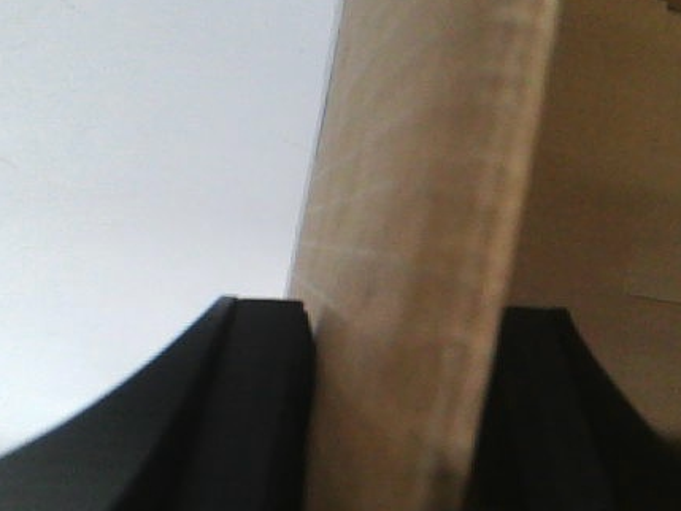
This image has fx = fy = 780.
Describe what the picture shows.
A blurry close-up shows two dark gripper fingers on either side of a tan-brown, scuffed surface, with a plain whitish area on the left and more brown surface on the right.
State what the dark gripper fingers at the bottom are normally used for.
grasping and holding objects
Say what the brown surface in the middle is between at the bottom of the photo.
two dark gripper fingers
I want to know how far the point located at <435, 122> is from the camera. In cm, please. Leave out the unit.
8.1
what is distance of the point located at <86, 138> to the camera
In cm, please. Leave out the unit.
41.0
